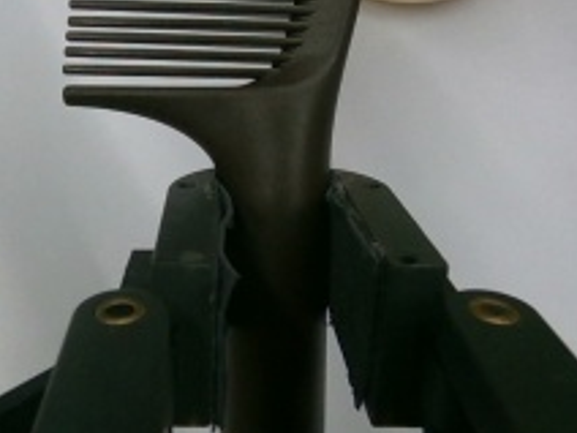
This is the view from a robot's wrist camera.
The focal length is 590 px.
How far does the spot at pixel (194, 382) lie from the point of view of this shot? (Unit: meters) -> 0.074 m.
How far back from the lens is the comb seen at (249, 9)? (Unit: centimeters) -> 8.0 cm.
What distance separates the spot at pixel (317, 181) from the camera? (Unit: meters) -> 0.089 m.
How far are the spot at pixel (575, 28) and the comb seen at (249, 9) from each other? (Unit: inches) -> 8.5 in.
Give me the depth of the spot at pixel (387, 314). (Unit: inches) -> 2.9 in.
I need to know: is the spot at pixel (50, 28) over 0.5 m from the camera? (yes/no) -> No.
